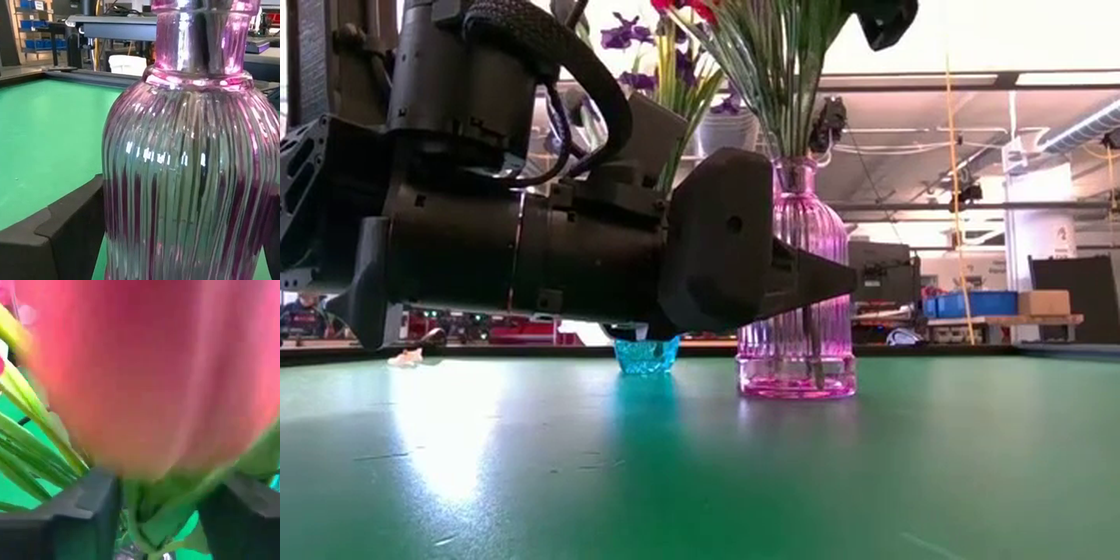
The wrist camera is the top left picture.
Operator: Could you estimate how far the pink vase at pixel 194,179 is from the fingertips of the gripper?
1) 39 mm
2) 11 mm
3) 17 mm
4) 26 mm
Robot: 1
